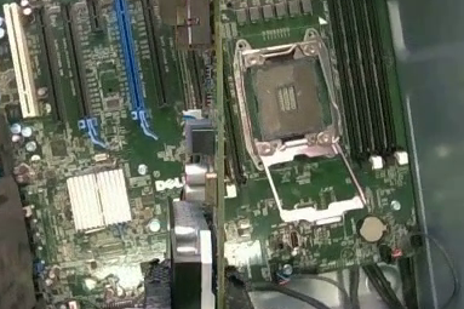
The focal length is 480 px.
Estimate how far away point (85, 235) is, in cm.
37.5
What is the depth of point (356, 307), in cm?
40.0
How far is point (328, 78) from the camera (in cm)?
37.5
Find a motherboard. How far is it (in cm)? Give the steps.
Location: (93, 83)
Endpoints: (11, 133), (393, 59)
Size in the image = sqrt((393 - 11)^2 + (133 - 59)^2) = 389 px
True size: about 30.4 cm
Distance = focal length * true size / size in the image = 480 * 30.4 / 389 = 37.5 cm
